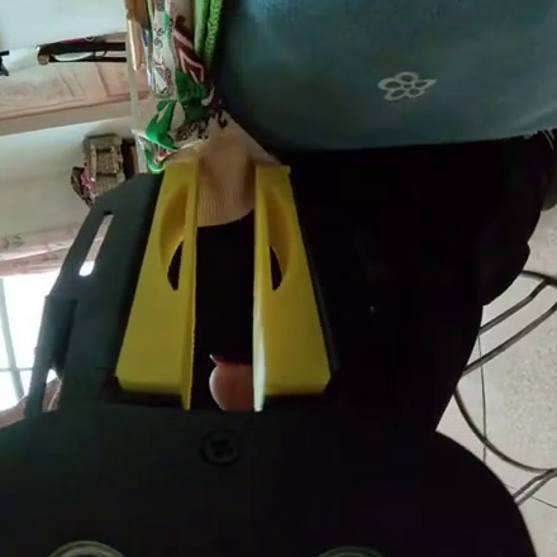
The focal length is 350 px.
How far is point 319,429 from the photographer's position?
5.7 centimetres

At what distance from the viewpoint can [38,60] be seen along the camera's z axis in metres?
1.20

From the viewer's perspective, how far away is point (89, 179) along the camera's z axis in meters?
2.34

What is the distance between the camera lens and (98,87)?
70.92 inches

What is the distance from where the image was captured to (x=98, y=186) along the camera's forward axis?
2330 mm

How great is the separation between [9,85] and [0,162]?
117.6cm

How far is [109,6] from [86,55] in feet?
1.08

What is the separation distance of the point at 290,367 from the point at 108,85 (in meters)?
2.35

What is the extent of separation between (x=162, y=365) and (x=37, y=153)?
122.82 inches

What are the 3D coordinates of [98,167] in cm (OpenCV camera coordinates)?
(-133.7, -77.3, 231.0)

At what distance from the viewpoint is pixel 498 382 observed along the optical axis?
2.249ft

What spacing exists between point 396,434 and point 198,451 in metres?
0.03

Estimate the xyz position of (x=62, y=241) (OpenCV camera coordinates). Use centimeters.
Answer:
(-197.1, -25.4, 288.3)

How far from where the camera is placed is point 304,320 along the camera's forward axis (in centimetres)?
7.6

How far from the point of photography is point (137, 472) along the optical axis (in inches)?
1.90

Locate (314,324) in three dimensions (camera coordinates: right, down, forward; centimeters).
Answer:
(0.8, 1.0, 7.6)

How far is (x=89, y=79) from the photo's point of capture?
1.66 meters

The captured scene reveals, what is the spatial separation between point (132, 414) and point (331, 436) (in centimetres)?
3.1
